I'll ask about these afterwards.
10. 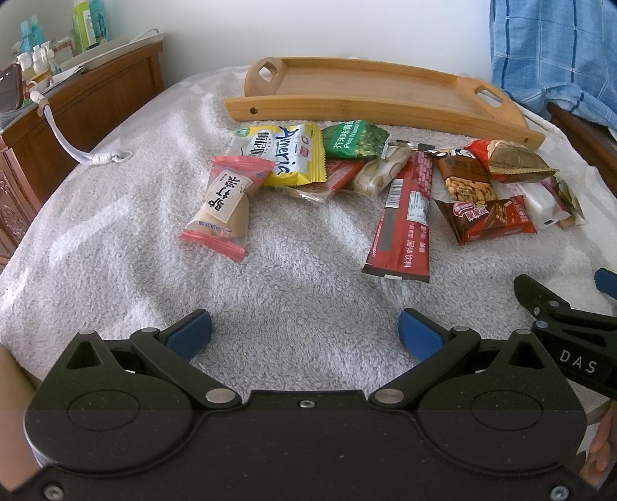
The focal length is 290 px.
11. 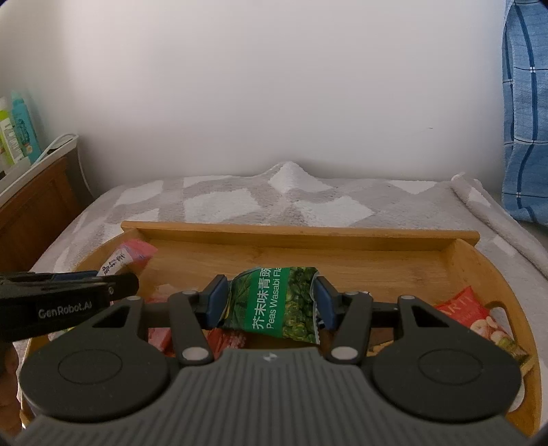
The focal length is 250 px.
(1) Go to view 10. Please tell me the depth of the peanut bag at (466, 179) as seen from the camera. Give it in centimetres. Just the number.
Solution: 19.8
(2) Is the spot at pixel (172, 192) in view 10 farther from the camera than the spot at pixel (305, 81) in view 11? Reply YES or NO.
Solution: NO
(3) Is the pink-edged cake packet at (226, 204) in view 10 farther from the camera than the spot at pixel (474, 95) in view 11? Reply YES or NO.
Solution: NO
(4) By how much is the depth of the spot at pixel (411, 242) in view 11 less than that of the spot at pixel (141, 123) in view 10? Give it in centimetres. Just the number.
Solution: 14.4
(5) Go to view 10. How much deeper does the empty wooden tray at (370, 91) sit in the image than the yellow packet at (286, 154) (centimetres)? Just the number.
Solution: 14.0
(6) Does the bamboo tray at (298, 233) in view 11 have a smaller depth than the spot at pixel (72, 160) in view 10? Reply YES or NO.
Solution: YES
